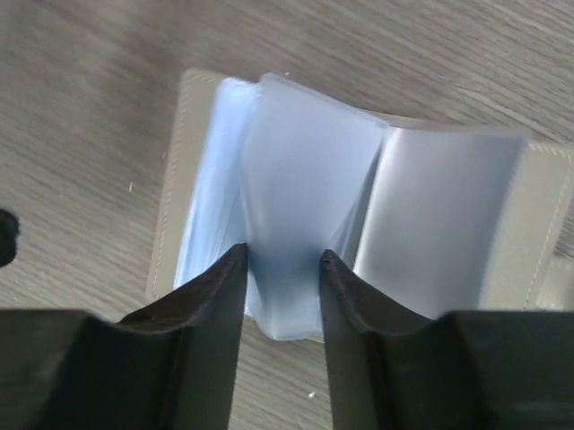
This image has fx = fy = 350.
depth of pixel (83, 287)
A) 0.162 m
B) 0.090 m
A) 0.162 m

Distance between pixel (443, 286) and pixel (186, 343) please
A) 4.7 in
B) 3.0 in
A) 4.7 in

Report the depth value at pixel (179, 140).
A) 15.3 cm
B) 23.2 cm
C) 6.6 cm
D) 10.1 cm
A) 15.3 cm

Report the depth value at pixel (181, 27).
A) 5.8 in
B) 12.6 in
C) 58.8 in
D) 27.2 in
A) 5.8 in

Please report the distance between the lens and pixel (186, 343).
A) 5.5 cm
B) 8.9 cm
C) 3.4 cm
A) 5.5 cm

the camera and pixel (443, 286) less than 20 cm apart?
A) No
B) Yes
B) Yes

